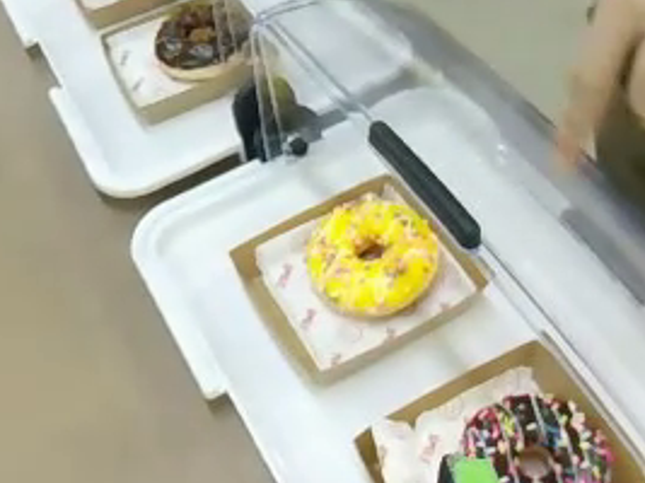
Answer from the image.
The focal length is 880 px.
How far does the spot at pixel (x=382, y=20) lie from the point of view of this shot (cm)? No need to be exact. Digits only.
59
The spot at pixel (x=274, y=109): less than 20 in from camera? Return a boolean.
False
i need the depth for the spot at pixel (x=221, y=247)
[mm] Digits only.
678
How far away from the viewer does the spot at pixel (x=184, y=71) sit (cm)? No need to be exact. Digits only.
80
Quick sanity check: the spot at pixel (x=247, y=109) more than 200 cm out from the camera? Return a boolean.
False
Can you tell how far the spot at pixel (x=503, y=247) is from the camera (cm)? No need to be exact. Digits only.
43
